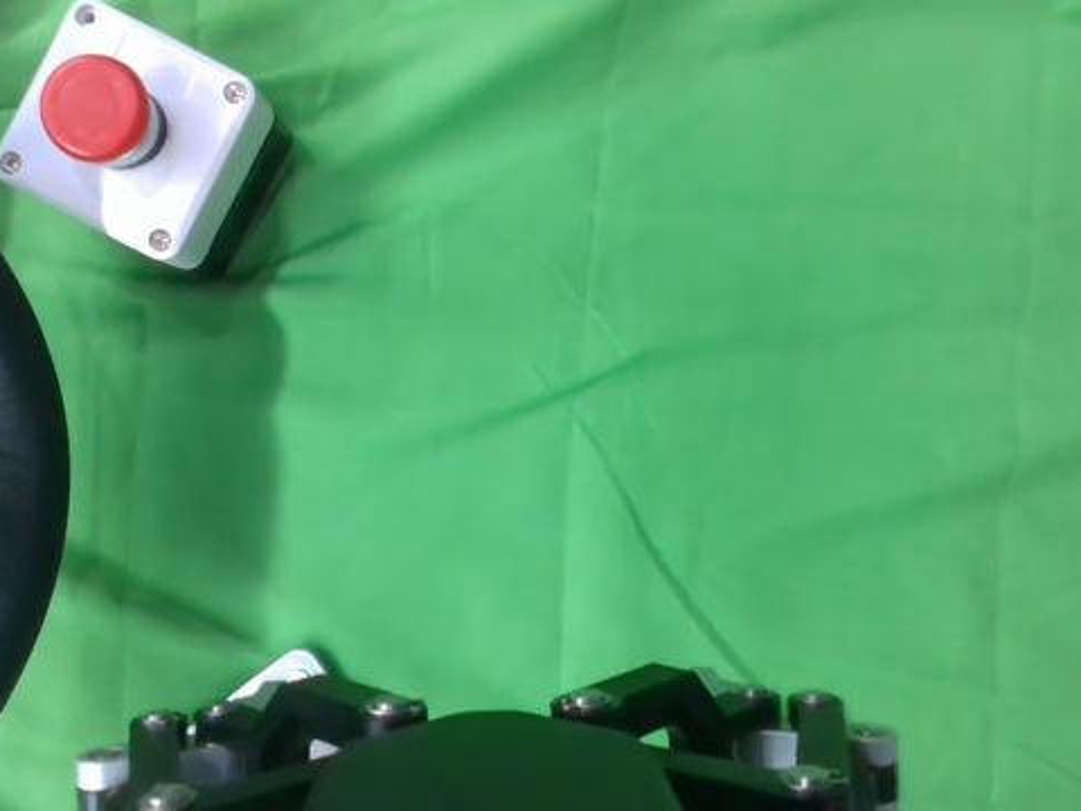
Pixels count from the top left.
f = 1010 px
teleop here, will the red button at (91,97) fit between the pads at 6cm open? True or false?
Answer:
True.
